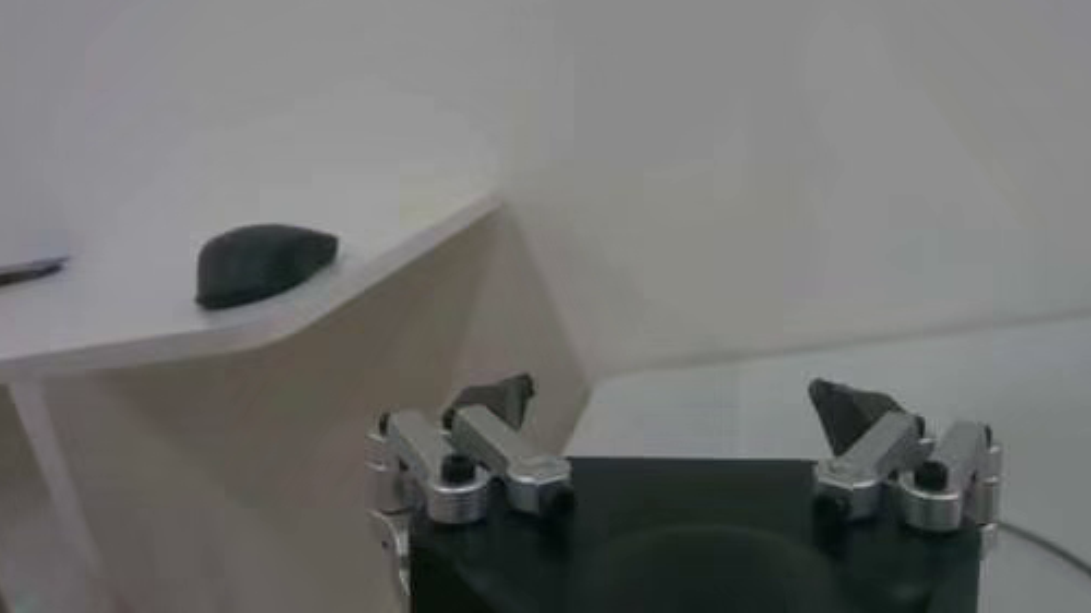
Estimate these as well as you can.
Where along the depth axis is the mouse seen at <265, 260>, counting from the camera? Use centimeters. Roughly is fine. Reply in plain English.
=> The camera is separated from the mouse seen at <265, 260> by 43 cm.
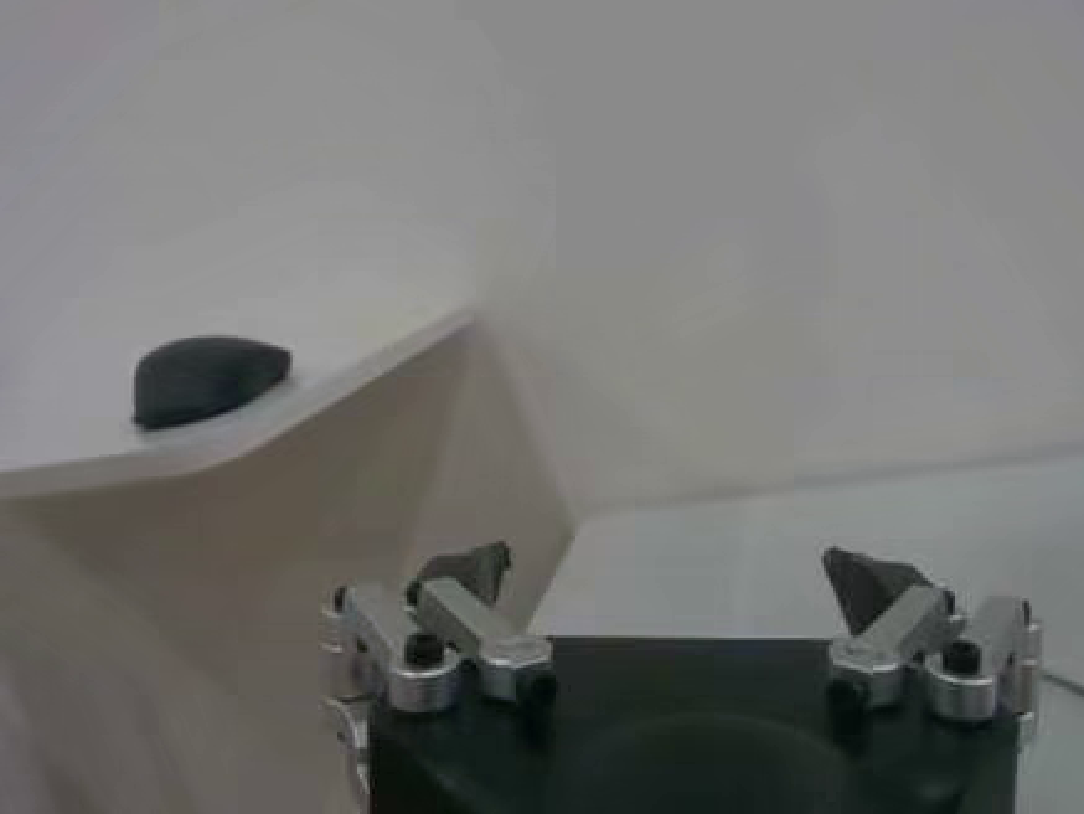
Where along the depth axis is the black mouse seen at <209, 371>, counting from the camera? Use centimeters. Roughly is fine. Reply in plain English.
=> The camera is separated from the black mouse seen at <209, 371> by 44 cm.
